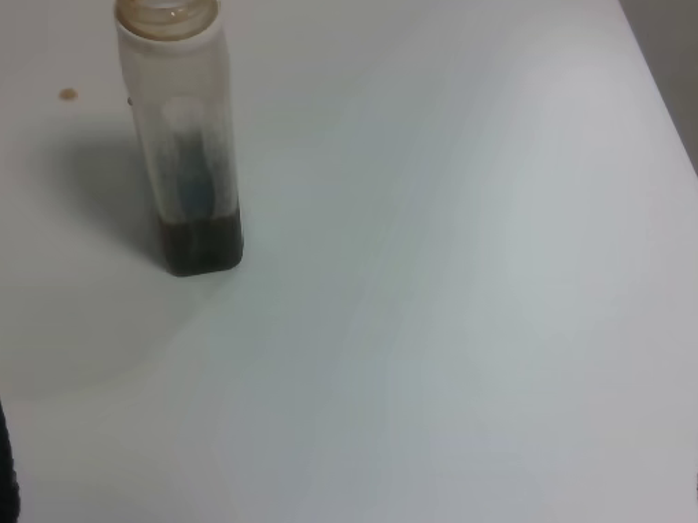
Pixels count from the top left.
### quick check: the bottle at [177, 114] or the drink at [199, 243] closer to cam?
bottle

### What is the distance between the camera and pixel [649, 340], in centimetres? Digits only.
41.0

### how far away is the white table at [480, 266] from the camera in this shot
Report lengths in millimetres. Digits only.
428

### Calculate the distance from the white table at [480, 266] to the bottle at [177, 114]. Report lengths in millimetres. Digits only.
180

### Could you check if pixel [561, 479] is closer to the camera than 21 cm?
No.

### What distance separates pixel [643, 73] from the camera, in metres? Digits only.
0.529

